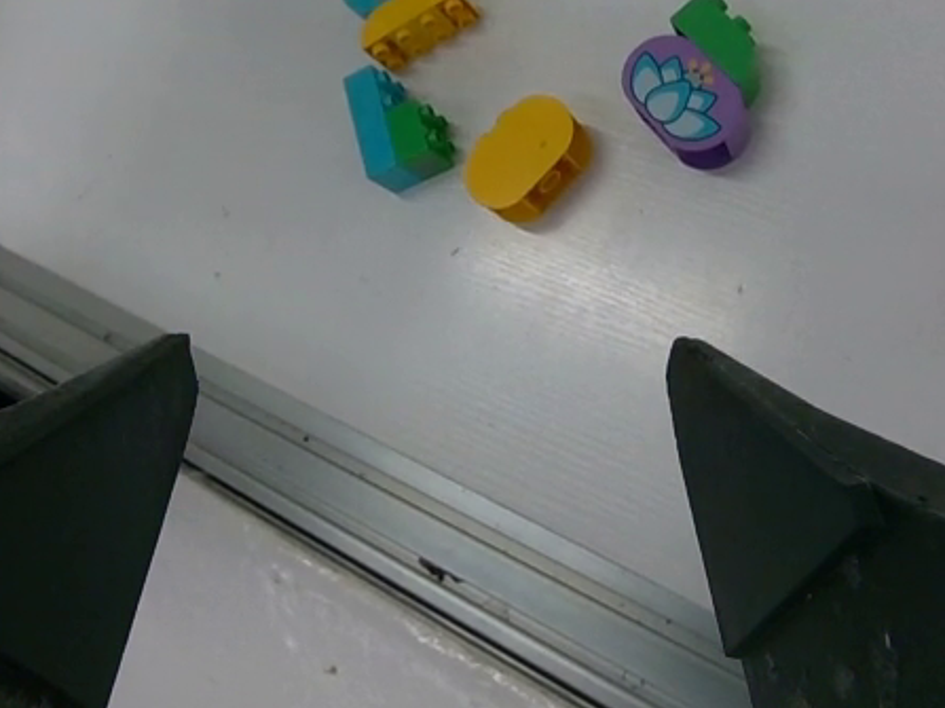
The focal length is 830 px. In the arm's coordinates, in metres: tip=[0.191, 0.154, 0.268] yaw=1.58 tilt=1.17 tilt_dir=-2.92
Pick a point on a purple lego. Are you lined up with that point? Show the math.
Purple lego: pixel (679, 91)
Going straight down, the gripper lands at: (701, 419)
Offset right in the image ~ 0.006 m (measured in the arm's xy plane; from this camera angle, the point appears left of the landing spot)
Offset up in the image ~ 0.144 m
Image right, in the arm's axes = (cos(yaw), sin(yaw)) = (cos(1.58), sin(1.58)) = (-0.009, 1.000)
Image up, in the arm's axes = (-sin(yaw), cos(yaw)) = (-1.000, -0.009)
Move = offset right * image right + offset up * image up = 0.006 * (-0.009, 1.000) + 0.144 * (-1.000, -0.009) = (-0.144, 0.005) m
Goal = tip + move = (0.191, 0.154) + (-0.144, 0.005) = (0.047, 0.159) m
Length of the move = sqrt((-0.144)**2 + 0.005**2) = 0.144 m
Lined up (within 0.02 m)? 0.144 >= 0.02, so no
